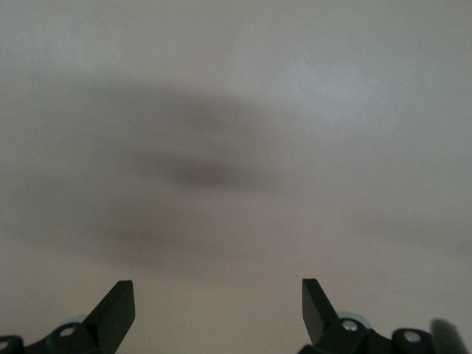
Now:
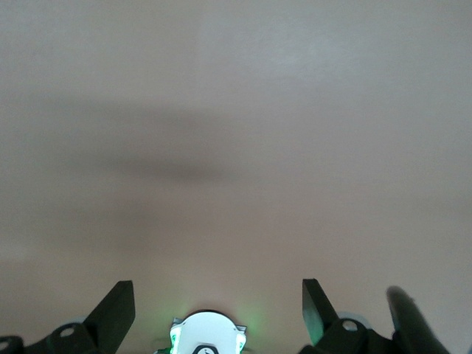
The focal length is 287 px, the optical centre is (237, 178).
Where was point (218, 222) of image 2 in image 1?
[223, 338]
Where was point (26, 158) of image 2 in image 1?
[1, 238]
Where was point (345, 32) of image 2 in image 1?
[414, 133]
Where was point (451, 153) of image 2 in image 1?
out of view
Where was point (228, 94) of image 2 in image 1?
[250, 194]
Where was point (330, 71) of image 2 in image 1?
[388, 180]
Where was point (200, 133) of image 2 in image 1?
[209, 236]
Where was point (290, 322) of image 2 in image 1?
out of view
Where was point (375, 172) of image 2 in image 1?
[436, 307]
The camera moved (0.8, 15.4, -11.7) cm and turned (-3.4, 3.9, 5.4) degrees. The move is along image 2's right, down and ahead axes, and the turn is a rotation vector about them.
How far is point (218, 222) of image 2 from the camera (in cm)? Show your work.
Match in image 1: (223, 338)
Lens distortion: small
Corrected for the turn = (223, 338) rotated by (3.4, -3.9, -5.4) degrees = (218, 318)
Shift in y = 318 - 222 = 96 px
Pixels from centre = 318 - 178 = 140 px
Depth = (focal length * move down - pixels from centre * move ahead) / shift = (287 * 15.4 - 140 * (-11.7)) / 96 = (4419.8 - (-1638)) / 96 = 6057.8 / 96 = 63.1 cm
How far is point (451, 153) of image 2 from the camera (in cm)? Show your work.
Match in image 1: out of view, so can't triangulate
Depth by eye ≈ 56.6 cm
